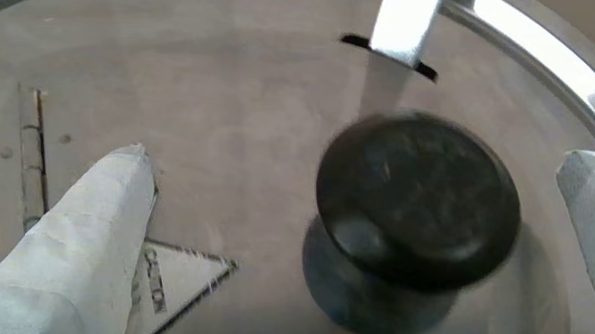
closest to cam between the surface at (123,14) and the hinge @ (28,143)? The hinge @ (28,143).
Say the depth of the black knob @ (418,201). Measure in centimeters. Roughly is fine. 11 centimetres.
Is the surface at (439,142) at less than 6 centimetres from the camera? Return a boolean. False
